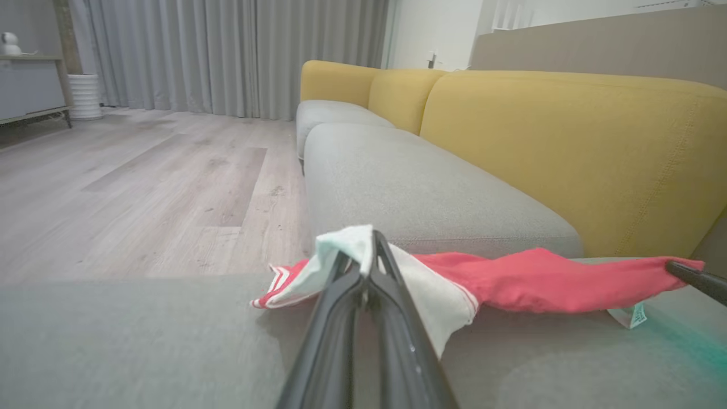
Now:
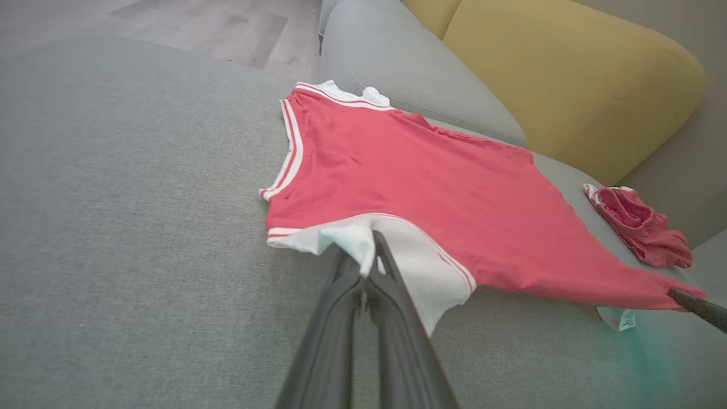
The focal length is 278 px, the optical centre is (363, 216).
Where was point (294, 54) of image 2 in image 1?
[277, 182]
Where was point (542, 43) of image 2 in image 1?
[541, 120]
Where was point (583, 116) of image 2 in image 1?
[639, 190]
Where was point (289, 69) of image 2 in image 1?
[275, 200]
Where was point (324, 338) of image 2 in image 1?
on the gripper
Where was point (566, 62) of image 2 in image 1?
[584, 134]
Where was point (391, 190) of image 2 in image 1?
out of view
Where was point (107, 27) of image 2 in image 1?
[77, 206]
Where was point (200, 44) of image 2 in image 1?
[178, 199]
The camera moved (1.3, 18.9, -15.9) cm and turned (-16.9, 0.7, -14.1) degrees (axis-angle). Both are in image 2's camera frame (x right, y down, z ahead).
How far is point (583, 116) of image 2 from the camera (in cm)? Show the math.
In image 1: (639, 190)
Lens distortion: too large to triangulate
Estimated depth ≈ 70.2 cm
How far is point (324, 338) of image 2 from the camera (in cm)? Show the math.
In image 1: it moves with the camera, so can't triangulate
Estimated depth ≈ 6.1 cm
